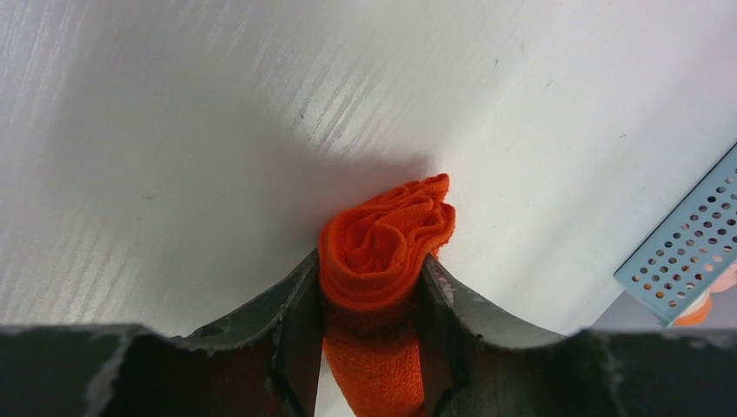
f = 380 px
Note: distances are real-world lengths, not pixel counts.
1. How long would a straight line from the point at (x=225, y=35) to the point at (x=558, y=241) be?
About 11.6 inches
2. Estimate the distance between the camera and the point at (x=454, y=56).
About 5.1 inches
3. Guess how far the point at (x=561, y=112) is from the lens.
About 7.6 inches
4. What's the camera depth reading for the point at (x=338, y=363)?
About 5.3 inches
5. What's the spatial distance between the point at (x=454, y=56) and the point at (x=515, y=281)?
About 8.8 inches
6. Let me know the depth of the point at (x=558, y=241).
About 12.0 inches
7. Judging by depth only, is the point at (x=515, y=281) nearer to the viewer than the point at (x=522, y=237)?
Nope
